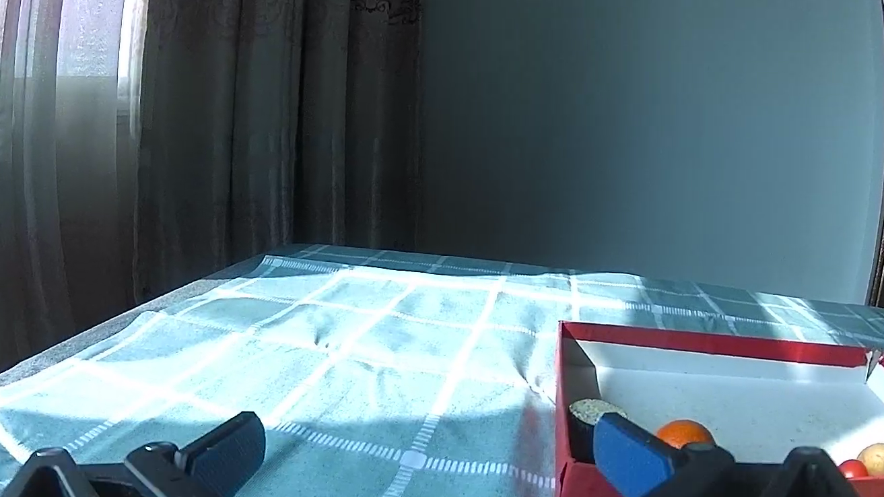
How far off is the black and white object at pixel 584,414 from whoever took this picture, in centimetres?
approximately 25.0 cm
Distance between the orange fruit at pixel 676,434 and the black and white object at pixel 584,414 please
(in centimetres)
approximately 5.3 cm
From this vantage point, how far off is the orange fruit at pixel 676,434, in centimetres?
approximately 21.1 cm
